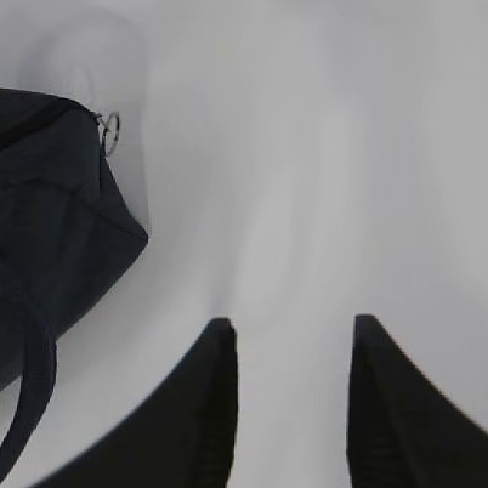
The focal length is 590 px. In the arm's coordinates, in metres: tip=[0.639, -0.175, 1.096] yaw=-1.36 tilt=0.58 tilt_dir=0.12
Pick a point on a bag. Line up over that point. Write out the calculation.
Bag: at (22, 231)
Going straight down, the gripper lands at: (258, 331)
Gap right in the picture ≈ -0.120 m
Gap up in the picture ≈ 0.053 m
Picture right, in the arm's axes = (cos(yaw), sin(yaw)) = (cos(-1.36), sin(-1.36)) = (0.209, -0.978)
Picture up, in the arm's axes = (-sin(yaw), cos(yaw)) = (0.978, 0.209)
Move = gap right × picture right + gap up × picture up = -0.120 × (0.209, -0.978) + 0.053 × (0.978, 0.209) = (0.027, 0.128) m
New position = tip + move = (0.639, -0.175) + (0.027, 0.128) = (0.666, -0.047) m
Distance to move = √(0.027² + 0.128²) = 0.131 m
Lined up before the move (within 0.02 m)? 0.131 ≥ 0.02, so no
